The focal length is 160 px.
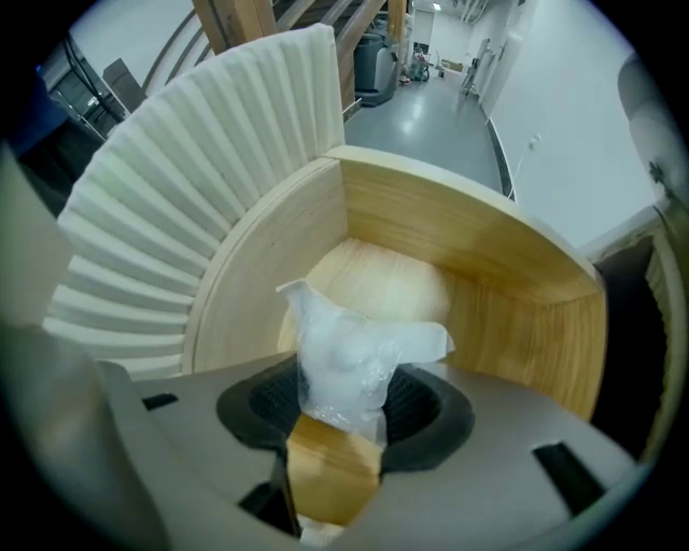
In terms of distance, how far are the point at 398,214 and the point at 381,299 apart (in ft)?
0.283

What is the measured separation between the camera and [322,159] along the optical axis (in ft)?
0.304

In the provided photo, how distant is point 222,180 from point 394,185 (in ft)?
0.326

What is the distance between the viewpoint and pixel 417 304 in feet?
0.522

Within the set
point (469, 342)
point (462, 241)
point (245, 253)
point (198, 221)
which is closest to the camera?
point (198, 221)

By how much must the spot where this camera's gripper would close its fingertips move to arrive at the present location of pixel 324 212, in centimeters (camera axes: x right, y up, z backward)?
(-0.9, 10.1, -1.9)

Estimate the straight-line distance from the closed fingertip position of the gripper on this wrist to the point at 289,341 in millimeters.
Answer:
77

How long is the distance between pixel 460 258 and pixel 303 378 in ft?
0.537

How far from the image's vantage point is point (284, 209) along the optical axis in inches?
3.66

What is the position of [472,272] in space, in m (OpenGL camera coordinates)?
(0.135, 0.000, -0.146)

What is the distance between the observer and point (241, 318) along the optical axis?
0.101 m

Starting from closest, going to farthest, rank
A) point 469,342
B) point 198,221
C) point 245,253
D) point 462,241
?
point 198,221
point 245,253
point 462,241
point 469,342

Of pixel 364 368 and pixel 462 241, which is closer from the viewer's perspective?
pixel 364 368

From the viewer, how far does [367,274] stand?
0.573ft

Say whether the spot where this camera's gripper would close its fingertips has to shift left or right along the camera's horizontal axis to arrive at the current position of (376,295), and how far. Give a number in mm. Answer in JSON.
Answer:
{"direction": "right", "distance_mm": 40}

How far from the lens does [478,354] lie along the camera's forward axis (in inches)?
5.33

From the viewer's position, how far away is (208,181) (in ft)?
0.191

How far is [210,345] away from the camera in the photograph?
0.075 m

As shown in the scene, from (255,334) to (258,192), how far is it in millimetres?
109

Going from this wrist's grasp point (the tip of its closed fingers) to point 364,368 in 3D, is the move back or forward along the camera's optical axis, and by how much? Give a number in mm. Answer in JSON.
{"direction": "back", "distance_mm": 27}

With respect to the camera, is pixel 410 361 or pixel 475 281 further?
pixel 475 281

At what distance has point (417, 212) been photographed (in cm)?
11.0

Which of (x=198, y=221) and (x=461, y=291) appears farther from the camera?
(x=461, y=291)

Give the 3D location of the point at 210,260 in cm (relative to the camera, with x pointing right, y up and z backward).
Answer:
(-7.7, 0.7, -7.8)

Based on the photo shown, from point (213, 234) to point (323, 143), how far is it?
0.087 meters

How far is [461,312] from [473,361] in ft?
0.182

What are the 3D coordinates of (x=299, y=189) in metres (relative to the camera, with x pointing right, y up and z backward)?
(-0.027, 0.051, -0.091)
